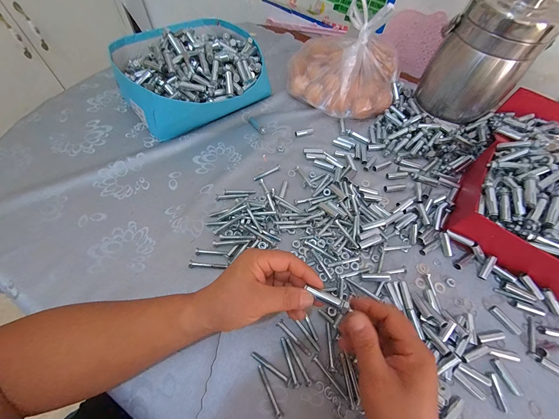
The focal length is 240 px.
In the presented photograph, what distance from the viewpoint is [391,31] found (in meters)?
0.619

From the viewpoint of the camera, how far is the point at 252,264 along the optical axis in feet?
0.839

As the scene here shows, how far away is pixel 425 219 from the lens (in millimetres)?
405

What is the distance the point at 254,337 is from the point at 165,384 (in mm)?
113

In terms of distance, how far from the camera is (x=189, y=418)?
266 millimetres

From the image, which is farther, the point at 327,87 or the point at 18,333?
the point at 327,87

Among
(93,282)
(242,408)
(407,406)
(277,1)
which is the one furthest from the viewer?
(277,1)

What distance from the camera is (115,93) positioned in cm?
52.7

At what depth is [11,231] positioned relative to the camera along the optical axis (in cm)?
35.8

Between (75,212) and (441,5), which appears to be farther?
(441,5)

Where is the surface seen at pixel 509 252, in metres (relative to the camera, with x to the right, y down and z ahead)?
(0.356, 0.066, 0.371)

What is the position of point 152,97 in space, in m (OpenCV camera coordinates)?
(-0.219, -0.192, 0.413)

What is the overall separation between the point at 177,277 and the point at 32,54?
114.4 cm

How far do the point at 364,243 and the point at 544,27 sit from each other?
44.6cm

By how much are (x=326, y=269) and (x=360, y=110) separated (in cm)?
35.9

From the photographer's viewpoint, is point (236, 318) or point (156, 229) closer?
point (236, 318)

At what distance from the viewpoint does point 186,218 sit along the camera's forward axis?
0.391m

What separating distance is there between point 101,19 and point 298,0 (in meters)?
0.875

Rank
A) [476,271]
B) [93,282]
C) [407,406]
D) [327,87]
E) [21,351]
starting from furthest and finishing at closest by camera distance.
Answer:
[327,87] > [476,271] > [93,282] > [21,351] > [407,406]

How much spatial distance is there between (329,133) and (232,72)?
0.739ft

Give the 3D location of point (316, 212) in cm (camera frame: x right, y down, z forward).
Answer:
(6.2, 0.4, 40.5)

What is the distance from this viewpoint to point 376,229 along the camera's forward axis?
383 mm

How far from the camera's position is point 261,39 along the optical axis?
2.281 feet
